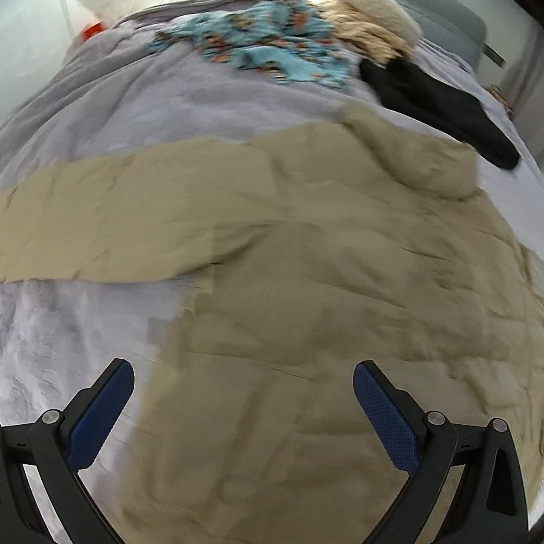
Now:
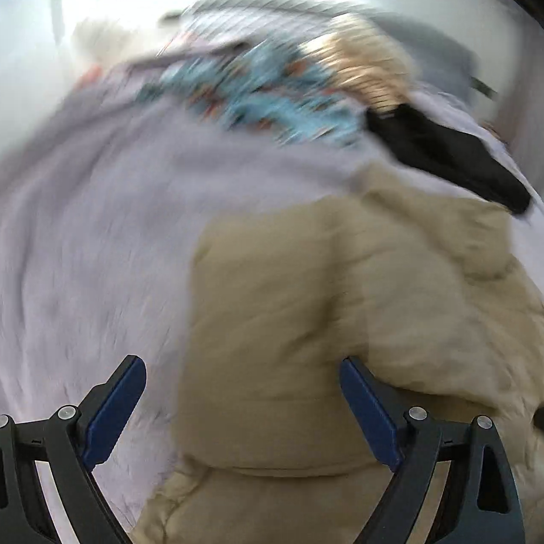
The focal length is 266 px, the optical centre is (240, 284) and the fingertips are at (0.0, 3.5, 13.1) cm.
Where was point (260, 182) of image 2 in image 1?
[261, 113]
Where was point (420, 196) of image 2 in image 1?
[391, 127]
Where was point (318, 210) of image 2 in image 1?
[301, 132]
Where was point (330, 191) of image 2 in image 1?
[314, 119]
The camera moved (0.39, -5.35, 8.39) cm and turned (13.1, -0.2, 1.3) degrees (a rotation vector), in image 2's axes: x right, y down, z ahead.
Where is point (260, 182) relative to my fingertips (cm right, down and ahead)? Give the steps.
In image 1: (261, 113)
Lens distortion: too large to triangulate
Depth by eye ≈ 29.8 cm
Right of the camera ≈ 2.4 cm
Down from the camera ≈ -12.0 cm
Offset = (right, down, depth) - fingertips = (2.4, -12.0, 29.8) - (0.0, 3.5, 13.1) = (2.4, -15.5, 16.7) cm
Between the fingers? no
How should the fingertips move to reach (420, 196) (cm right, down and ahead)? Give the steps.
In image 1: (391, 127)
Lens distortion: large, but it mostly cancels out here
With the camera's turn undone = (391, 127) rotated by (-13.1, 0.2, -1.3) degrees = (375, 197)
Disparity in x = 375 - 420 = -45 px
Pixels from centre = 375 - 240 = 135 px
Depth = (focal length × move right - pixels from centre × move ahead) / disparity = (266 × 0.39 - 135 × 8.39) / (-45) = (103.74 - 1132.65) / (-45) = -1028.91 / (-45) = 22.9 cm
Right of the camera ≈ 19.6 cm
Down from the camera ≈ -9.6 cm
Offset = (right, down, depth) - fingertips = (19.6, -9.6, 22.9) - (0.0, 3.5, 13.1) = (19.6, -13.1, 9.8) cm
Between the fingers? no
